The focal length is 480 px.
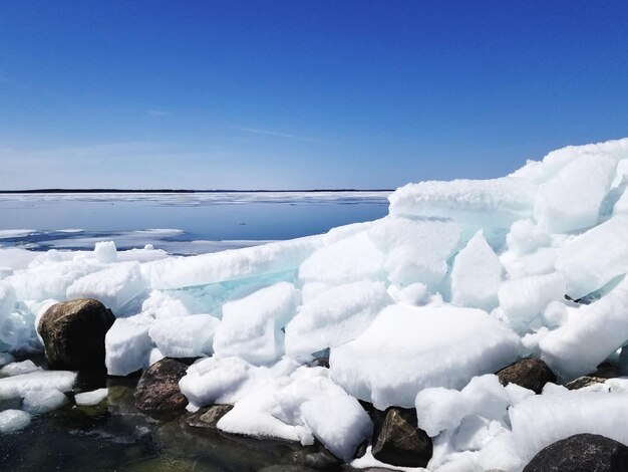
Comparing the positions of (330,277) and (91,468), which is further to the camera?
(330,277)

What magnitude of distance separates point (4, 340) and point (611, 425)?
21.3ft

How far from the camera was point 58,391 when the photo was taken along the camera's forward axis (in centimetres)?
488

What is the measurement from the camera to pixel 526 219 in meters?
5.24

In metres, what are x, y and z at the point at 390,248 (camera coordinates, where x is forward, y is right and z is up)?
(4.96, 0.80, -0.13)

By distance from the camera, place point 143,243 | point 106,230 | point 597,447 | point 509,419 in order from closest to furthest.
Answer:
point 597,447
point 509,419
point 143,243
point 106,230

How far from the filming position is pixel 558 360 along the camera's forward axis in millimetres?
3623

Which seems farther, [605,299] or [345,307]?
[345,307]

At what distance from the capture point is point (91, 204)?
40.5m

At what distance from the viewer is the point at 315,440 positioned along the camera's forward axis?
3.72m

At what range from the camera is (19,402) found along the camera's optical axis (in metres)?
4.70

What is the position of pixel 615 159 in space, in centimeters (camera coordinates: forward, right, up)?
(506, 321, 82)

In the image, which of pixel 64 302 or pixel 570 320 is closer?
pixel 570 320

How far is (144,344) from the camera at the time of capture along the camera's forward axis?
5285mm

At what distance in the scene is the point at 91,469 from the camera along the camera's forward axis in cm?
354

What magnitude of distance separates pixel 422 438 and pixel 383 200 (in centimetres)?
4342

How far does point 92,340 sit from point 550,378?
4.71m

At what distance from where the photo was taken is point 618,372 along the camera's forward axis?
360 cm

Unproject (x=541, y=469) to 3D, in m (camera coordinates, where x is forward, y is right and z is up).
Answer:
(2.56, 1.22, -1.26)

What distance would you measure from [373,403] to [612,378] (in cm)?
175

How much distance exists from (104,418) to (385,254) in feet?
10.4

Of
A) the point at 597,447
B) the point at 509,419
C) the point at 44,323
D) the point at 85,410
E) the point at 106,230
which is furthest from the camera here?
the point at 106,230

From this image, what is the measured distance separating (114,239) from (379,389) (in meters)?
14.1
